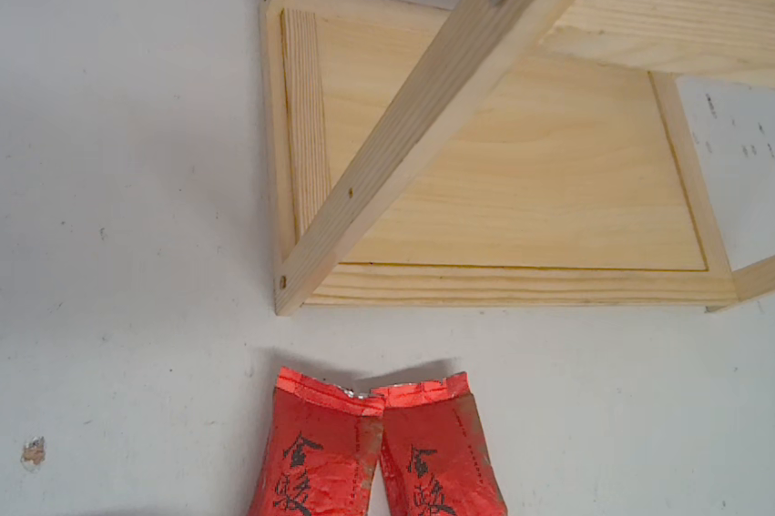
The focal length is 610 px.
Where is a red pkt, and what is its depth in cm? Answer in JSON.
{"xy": [446, 500], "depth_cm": 28.7}
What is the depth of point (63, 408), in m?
0.27
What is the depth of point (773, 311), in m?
0.44
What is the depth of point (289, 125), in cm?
33.9
